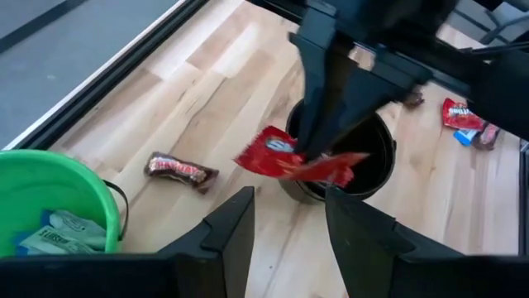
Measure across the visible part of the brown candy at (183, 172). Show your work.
True size ≈ 9.3 cm
Edge pixels: (148, 161), (213, 183)
Apparent size = √((213 − 148)² + (183 − 161)²) = 69 px
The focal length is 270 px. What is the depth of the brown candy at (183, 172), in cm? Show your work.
Distance = focal length × true size / apparent size = 270 × 9.3 / 69 = 36.4 cm
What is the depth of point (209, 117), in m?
0.434
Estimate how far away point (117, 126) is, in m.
0.393
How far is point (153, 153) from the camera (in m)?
0.371
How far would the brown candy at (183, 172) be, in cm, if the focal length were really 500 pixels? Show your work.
Distance = focal length × true size / apparent size = 500 × 9.3 / 69 = 67.4 cm
